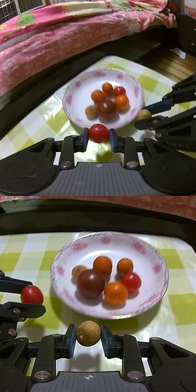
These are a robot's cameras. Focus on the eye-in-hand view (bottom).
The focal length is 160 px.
**I'd like the distance from the camera to the brown round longan @ 88,333. Report lengths in meters.**
0.130 m

**Estimate the distance from the camera to the spot at 188,274. Report lengths in meters.**
0.262 m

**Guess how far the white floral plate @ 157,267 is from the lens. Report lengths in meters.**
0.243 m

**please estimate depth for the small brown fruit @ 78,271
Report lengths in meters.**
0.237 m

